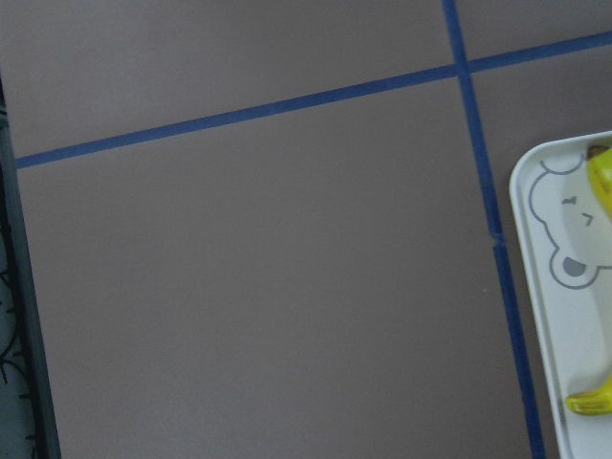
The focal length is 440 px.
The camera sees pixel (507, 220) at a depth of 34.1 centimetres.
Relative to the camera, pixel (404, 172) sits at a depth of 35.3 centimetres.
Pixel (447, 266) appears at a camera distance of 34.7 centimetres.
The straight-line distance between pixel (586, 68) and pixel (595, 301) is 17.6 centimetres.
The range from the camera to pixel (315, 103) is 36.4 centimetres.
Measured from the camera, pixel (595, 301) is 32.8 centimetres away.
The Euclidean distance from pixel (447, 266) to pixel (315, 103) measures 16.8 centimetres.
